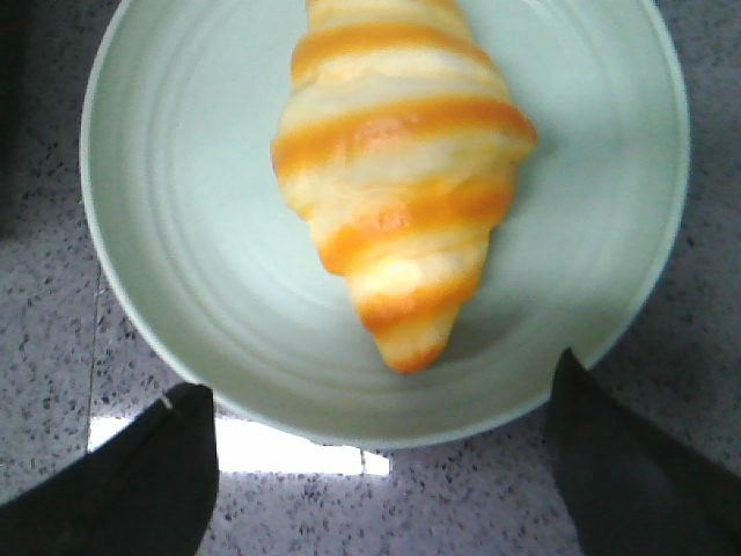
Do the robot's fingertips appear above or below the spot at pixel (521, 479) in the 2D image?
above

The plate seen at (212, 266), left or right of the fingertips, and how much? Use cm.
left by 5.9 cm

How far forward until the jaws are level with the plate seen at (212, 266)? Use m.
0.094 m

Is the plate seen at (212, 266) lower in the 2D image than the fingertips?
no

